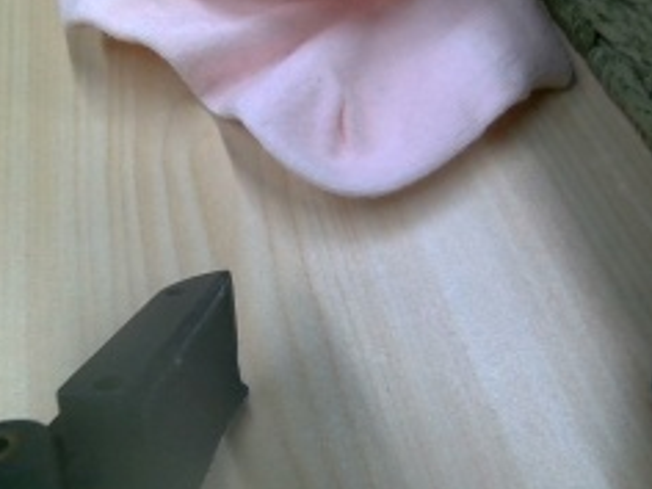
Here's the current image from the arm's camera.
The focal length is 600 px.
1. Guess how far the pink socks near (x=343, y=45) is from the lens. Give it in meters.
0.142 meters.
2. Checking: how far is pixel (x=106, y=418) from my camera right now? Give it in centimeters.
6.5 centimeters.
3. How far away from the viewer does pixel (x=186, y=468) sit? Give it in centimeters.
7.5 centimeters.
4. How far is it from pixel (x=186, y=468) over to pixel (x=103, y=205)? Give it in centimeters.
7.6 centimeters.
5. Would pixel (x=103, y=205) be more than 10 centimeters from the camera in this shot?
Yes.
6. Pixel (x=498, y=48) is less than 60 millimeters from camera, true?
No.
